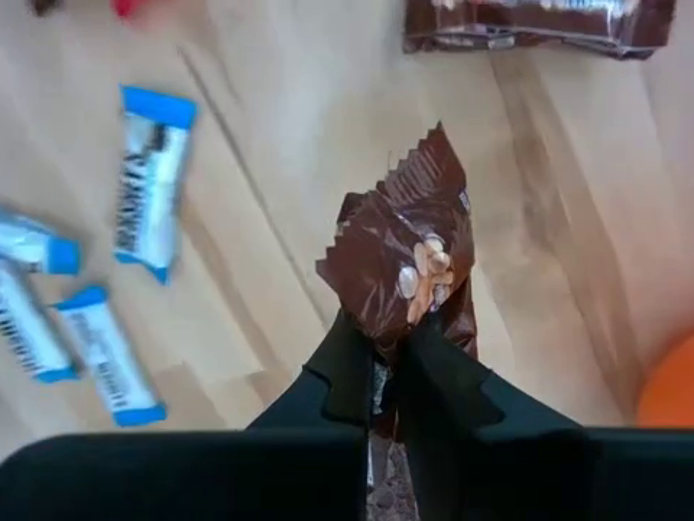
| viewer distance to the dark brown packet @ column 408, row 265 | 3.6 inches |
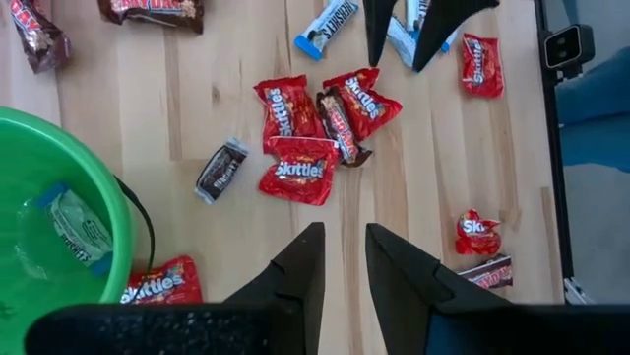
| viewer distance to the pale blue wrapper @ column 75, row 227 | 10.9 inches |
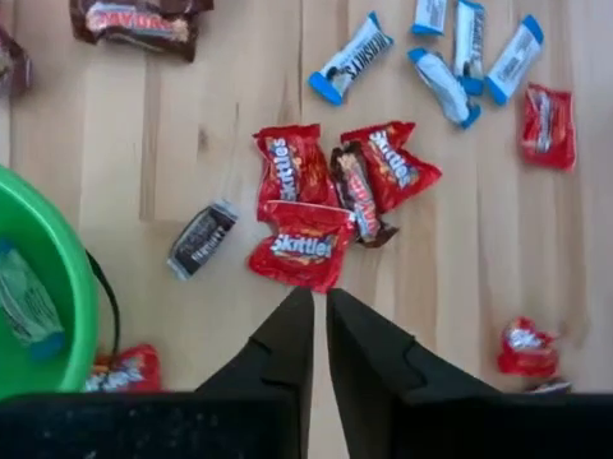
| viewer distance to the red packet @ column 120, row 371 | 11.8 inches |
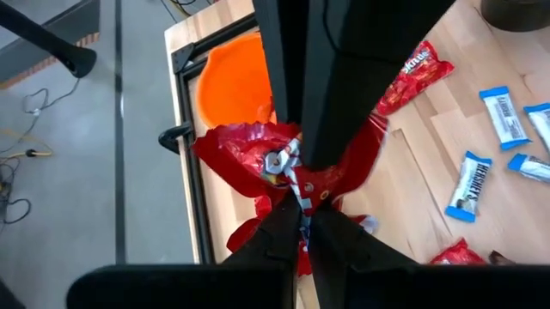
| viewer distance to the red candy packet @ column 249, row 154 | 3.7 inches |
